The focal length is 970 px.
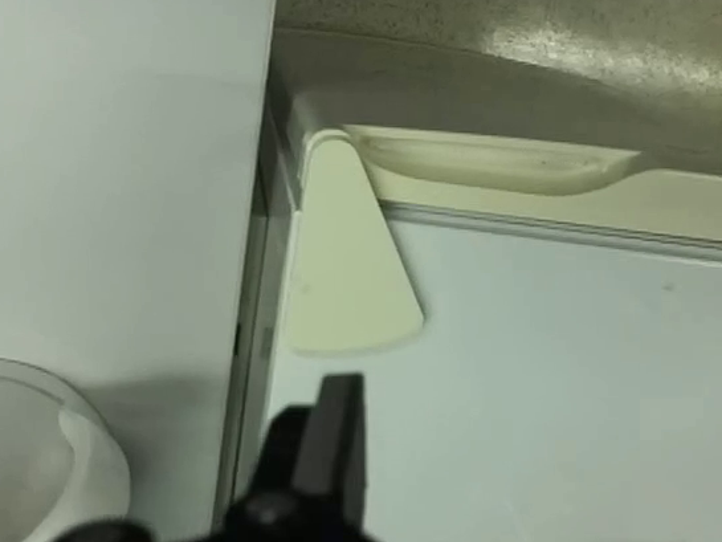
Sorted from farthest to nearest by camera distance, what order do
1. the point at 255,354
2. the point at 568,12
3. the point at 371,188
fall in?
1. the point at 568,12
2. the point at 255,354
3. the point at 371,188

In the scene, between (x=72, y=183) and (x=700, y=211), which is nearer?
(x=700, y=211)

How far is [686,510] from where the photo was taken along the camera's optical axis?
1.942ft

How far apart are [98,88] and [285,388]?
0.236 m

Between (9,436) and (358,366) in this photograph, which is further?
(9,436)

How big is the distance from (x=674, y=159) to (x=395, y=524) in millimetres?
273

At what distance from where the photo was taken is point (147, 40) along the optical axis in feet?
2.049

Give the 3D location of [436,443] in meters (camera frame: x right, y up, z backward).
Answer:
(0.045, -0.102, -0.568)

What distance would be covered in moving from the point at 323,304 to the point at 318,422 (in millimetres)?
382

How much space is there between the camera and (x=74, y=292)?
672mm

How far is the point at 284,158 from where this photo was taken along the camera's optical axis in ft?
1.955

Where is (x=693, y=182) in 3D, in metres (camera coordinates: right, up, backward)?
(0.187, 0.050, -0.535)

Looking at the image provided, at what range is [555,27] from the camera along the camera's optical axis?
56.55 inches

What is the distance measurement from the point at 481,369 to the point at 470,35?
0.965 metres

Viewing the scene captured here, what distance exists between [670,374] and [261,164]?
1.028 ft

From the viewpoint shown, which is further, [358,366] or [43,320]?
[43,320]

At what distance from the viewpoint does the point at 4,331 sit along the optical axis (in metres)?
0.676

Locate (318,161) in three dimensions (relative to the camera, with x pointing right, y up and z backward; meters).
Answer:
(-0.021, 0.055, -0.498)

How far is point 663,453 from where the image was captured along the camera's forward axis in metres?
0.580

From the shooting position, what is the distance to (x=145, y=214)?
66.0 cm

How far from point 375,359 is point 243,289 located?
0.180 meters

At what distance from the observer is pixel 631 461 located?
0.581 metres

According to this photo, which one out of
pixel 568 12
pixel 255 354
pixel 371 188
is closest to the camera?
pixel 371 188
